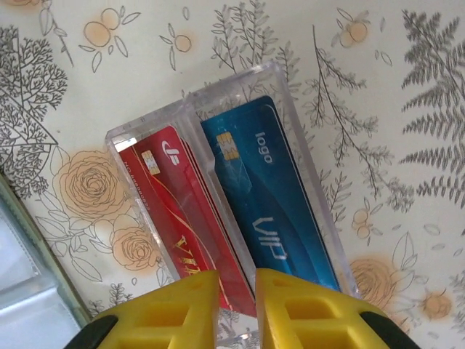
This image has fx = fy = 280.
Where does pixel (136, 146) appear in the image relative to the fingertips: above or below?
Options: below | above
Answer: above
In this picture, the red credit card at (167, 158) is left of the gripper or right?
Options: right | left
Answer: left
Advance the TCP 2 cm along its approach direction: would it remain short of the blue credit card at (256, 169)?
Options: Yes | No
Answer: Yes
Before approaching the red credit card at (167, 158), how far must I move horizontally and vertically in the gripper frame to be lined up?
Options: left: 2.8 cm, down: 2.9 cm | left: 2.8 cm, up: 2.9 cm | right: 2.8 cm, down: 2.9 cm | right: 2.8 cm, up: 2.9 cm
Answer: left: 2.8 cm, up: 2.9 cm
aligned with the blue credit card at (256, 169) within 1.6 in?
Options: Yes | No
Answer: Yes
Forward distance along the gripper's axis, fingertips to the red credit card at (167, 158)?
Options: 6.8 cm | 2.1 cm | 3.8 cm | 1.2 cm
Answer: 3.8 cm
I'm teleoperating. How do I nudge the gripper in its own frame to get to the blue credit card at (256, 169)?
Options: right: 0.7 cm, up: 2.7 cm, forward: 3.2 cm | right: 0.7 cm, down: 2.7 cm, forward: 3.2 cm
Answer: right: 0.7 cm, up: 2.7 cm, forward: 3.2 cm
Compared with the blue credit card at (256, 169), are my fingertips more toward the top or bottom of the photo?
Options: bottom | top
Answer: bottom
